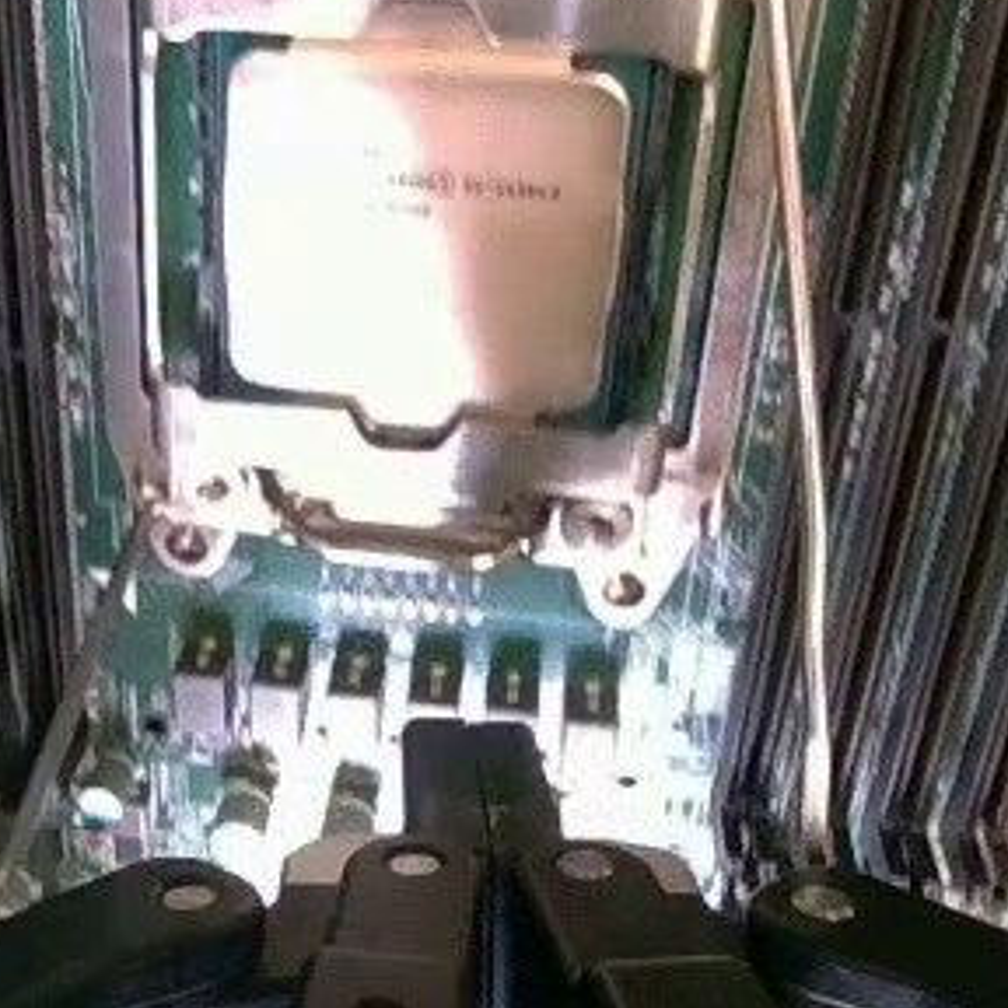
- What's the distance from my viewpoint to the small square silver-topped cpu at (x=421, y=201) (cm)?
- Maybe 14.9cm.
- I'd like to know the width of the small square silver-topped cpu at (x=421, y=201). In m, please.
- About 0.043m across.
